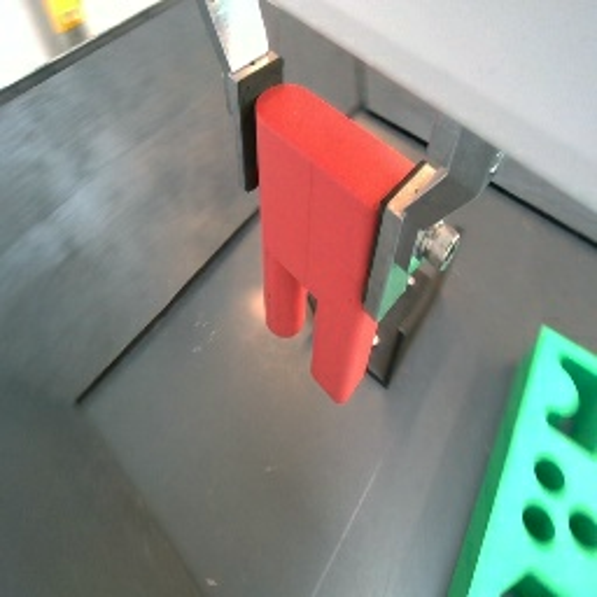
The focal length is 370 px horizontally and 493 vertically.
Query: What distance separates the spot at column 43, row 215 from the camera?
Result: 34.0 cm
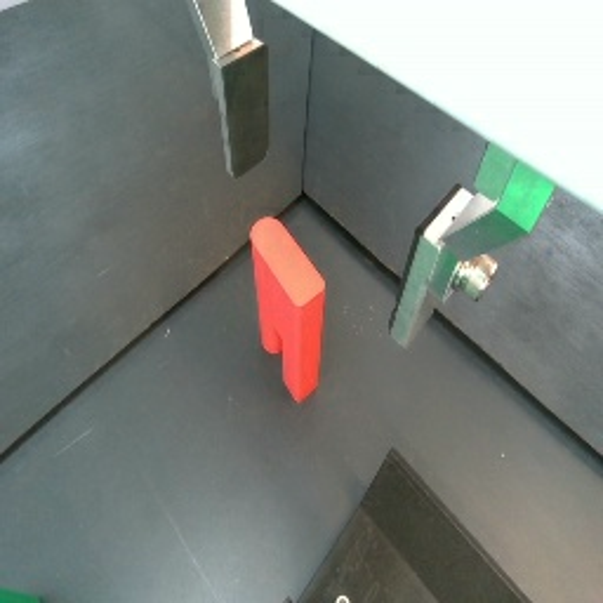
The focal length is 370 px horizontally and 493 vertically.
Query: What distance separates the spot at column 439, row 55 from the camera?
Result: 7.0 cm
